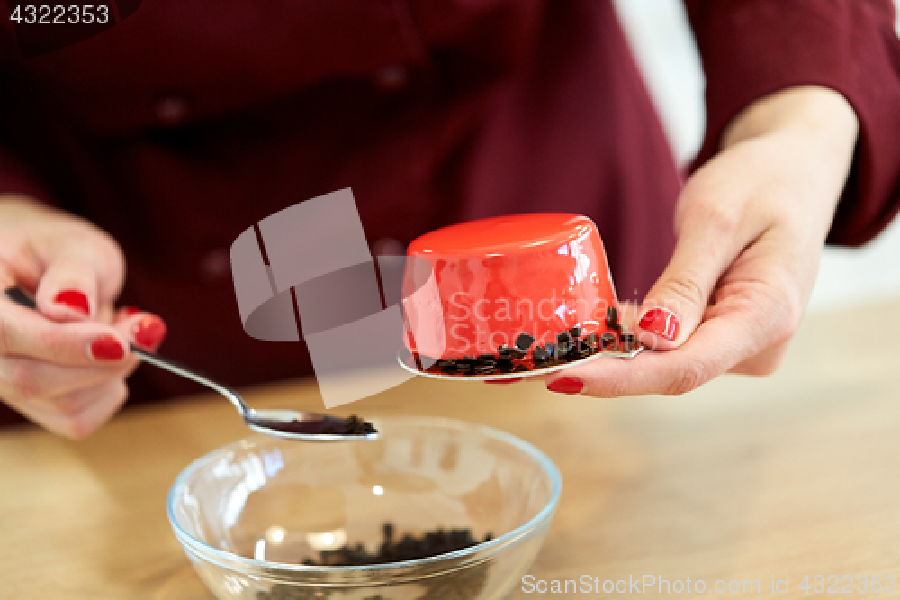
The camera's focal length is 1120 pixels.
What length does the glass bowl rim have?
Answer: 131 mm
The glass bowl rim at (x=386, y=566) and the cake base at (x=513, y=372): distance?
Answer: 84 mm
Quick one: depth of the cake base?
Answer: 404 mm
